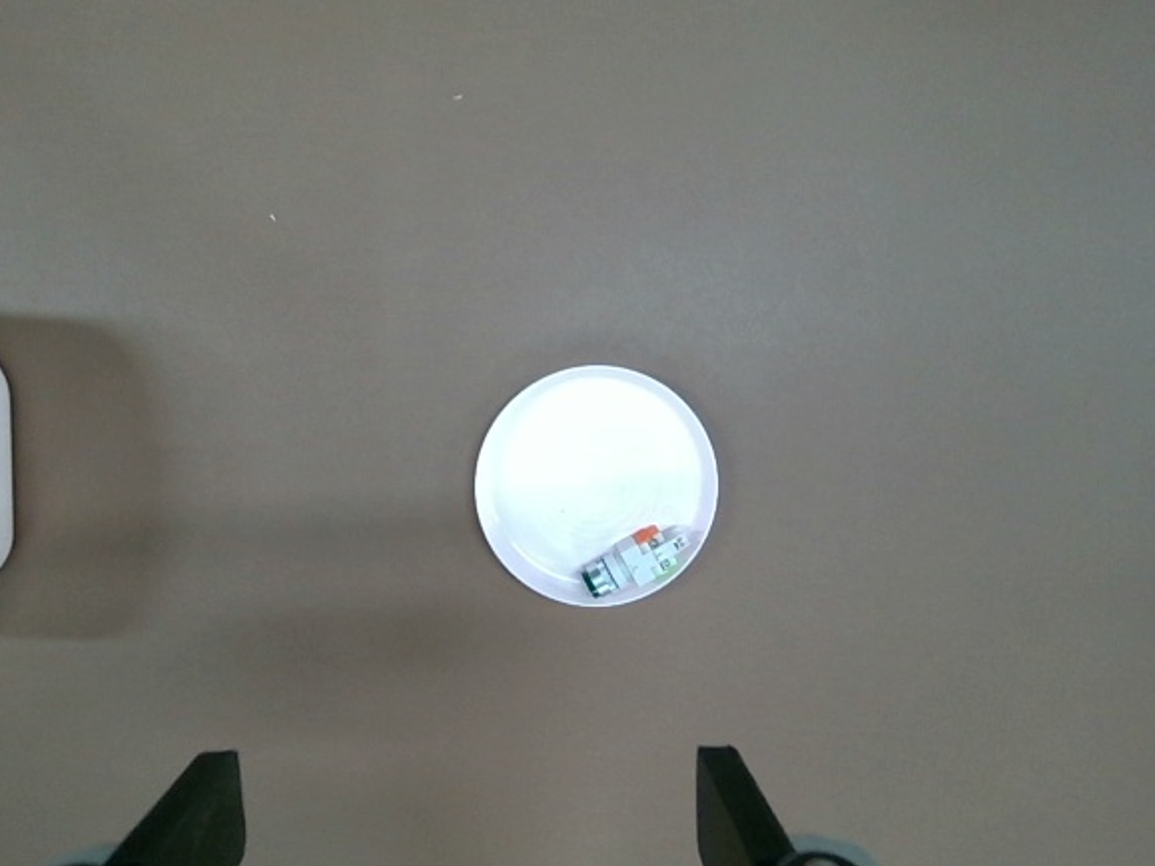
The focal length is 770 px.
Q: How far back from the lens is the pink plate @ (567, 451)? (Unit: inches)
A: 23.5 in
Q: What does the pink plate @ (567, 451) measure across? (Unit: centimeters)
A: 18.6 cm
